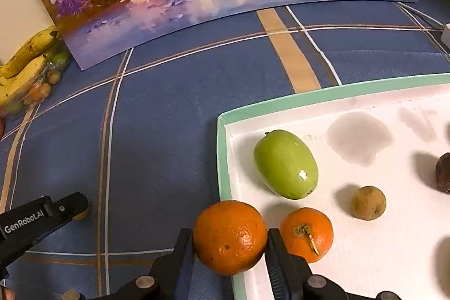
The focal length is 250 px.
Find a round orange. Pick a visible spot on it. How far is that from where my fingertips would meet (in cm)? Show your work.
Where the fingertips would meet: at (229, 240), depth ≈ 12.9 cm
Round orange: at (229, 237), depth ≈ 10.2 cm
Ahead = object depth - fingertip depth = 10.2 - 12.9 = -2.7 cm
Right of the fingertips ≈ 0.0 cm
Down from the fingertips ≈ -0.9 cm
Distance = √(ahead² + right² + down²) = √((-2.7)² + 0.0² + (-0.9)²) = 2.8 cm
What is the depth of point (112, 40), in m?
0.306
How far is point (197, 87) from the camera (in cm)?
24.5
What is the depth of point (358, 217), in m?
0.151
